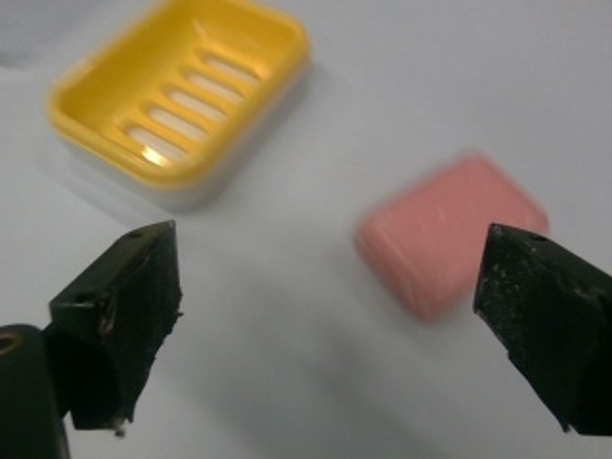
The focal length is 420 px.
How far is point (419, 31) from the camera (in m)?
0.284
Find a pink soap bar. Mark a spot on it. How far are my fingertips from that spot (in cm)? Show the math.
Where the fingertips would meet: pixel (319, 253), depth ≈ 11.2 cm
Pink soap bar: pixel (419, 236), depth ≈ 17.9 cm
Forward = object depth - fingertip depth = 17.9 - 11.2 = 6.7 cm
Right of the fingertips ≈ 4.9 cm
Down from the fingertips ≈ -0.3 cm
Straight-line distance = √(forward² + right² + down²) = √(6.7² + 4.9² + (-0.3)²) = 8.3 cm
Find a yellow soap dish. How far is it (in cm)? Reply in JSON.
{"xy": [159, 102], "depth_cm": 23.3}
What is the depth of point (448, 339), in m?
0.188
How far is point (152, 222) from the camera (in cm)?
21.2
